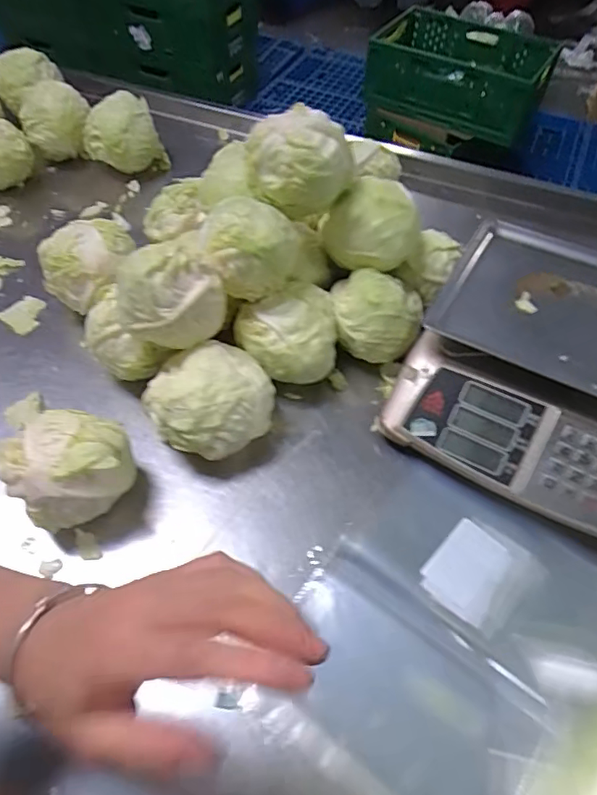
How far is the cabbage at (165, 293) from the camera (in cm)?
58.4
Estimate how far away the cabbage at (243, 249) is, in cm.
62.6
